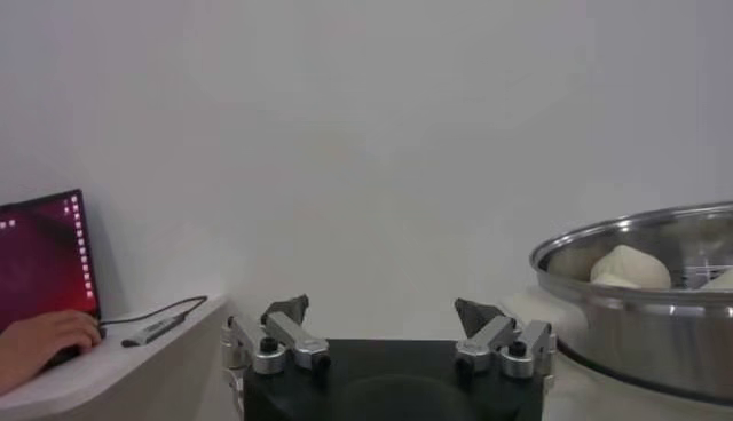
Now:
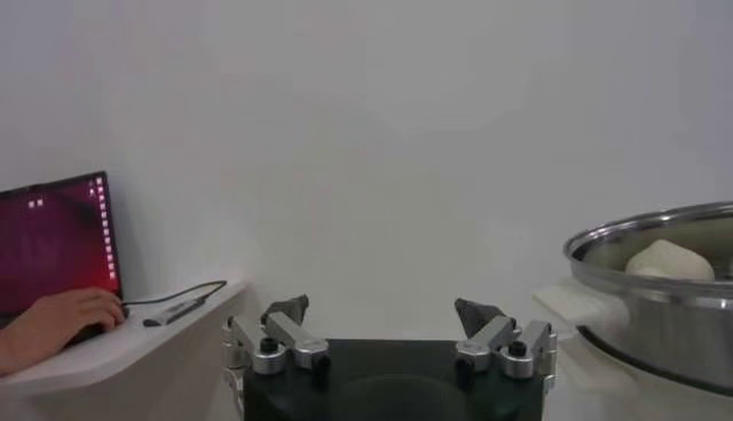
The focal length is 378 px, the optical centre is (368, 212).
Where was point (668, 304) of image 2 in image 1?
[622, 311]
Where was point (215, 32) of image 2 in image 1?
[190, 49]
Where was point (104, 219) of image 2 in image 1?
[80, 237]
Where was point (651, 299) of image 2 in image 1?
[607, 306]
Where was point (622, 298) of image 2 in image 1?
[581, 306]
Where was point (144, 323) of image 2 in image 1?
[123, 343]
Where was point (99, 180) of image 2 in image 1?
[74, 198]
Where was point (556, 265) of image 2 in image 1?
[530, 270]
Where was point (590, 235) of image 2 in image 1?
[554, 243]
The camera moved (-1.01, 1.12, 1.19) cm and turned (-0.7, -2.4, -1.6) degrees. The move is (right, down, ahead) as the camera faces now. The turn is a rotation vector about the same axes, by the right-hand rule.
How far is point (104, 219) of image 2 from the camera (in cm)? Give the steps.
In image 1: (80, 237)
Lens distortion: small
Corrected for the turn = (80, 237) rotated by (0.7, 2.4, 1.6) degrees = (104, 224)
Disparity in y = 224 - 219 = 5 px, too small to triangulate
Depth ≈ 69.4 cm
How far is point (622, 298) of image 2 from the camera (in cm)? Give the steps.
In image 1: (581, 306)
Lens distortion: small
Corrected for the turn = (581, 306) rotated by (0.7, 2.4, 1.6) degrees = (599, 310)
Disparity in x = 599 - 622 = -23 px
Pixels from centre = 599 - 368 = 231 px
Depth = (focal length * move right - pixels from centre * move ahead) / disparity = (378 * (-1.01) - 231 * 1.19) / (-23) = (-381.78 - 274.89) / (-23) = -656.67 / (-23) = 28.6 cm
